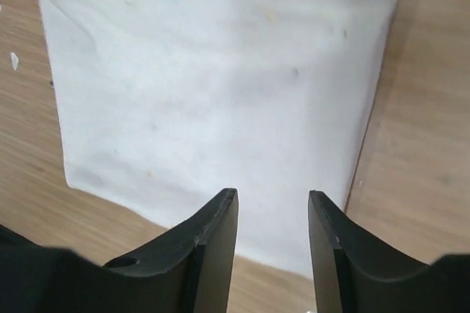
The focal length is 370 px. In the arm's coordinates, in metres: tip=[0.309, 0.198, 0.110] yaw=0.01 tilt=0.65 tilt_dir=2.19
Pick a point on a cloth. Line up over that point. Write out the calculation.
Cloth: at (216, 52)
Where the gripper would land: (328, 138)
Offset right in the picture ≈ -0.072 m
Offset up in the picture ≈ 0.049 m
Picture right, in the arm's axes = (cos(yaw), sin(yaw)) = (cos(0.01), sin(0.01)) = (1.000, 0.010)
Picture up, in the arm's axes = (-sin(yaw), cos(yaw)) = (-0.010, 1.000)
Move = offset right * picture right + offset up * picture up = -0.072 * (1.000, 0.010) + 0.049 * (-0.010, 1.000) = (-0.072, 0.048) m
New position = tip + move = (0.309, 0.198) + (-0.072, 0.048) = (0.237, 0.246) m
Distance to move = sqrt((-0.072)^2 + 0.048^2) = 0.087 m
Lined up to begin with (within 0.02 m)? 0.087 >= 0.02, so no
